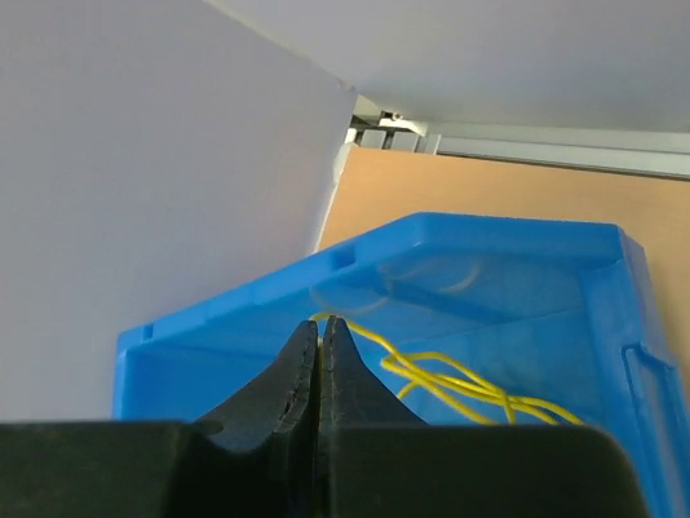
point (491, 317) camera distance (m):
0.23
sensor-to-point (56, 288) distance (m):
0.25
camera-to-point (332, 32) distance (m):
0.25
camera distance difference point (163, 20) vs point (565, 45) (m):
0.06
point (428, 110) depth from viewpoint (m):
0.32
dist point (56, 288) to point (428, 110) (m):
0.23
measured depth of point (330, 178) (m):
0.35
est. distance point (163, 20) to point (491, 317) (m):
0.22
